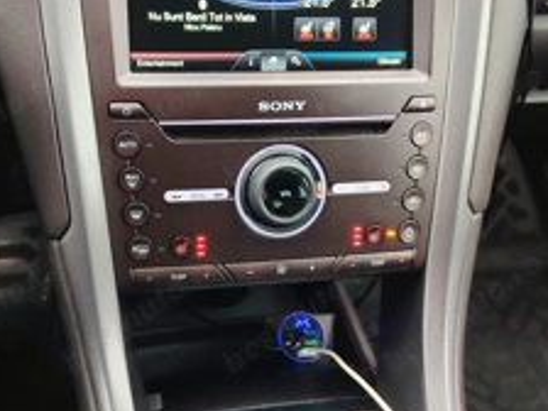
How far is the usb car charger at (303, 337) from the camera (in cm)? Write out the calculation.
Edge pixels: (300, 311), (300, 363)
Physical span: about 3.8 cm
Span in pixels = 363 - 311 = 52 px
Focal length: about 680 px
Distance = focal length * physical span / span in pixels = 680 * 3.8 / 52 = 49.7 cm
